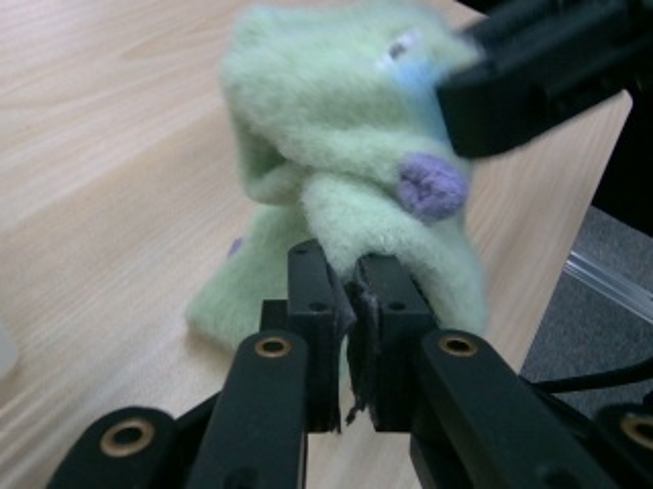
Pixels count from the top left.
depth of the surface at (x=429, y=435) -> 7.0 cm
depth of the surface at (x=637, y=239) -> 120.6 cm
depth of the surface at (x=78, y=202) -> 17.9 cm
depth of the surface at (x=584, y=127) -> 30.3 cm
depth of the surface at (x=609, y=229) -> 120.8 cm
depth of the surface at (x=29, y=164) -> 18.5 cm
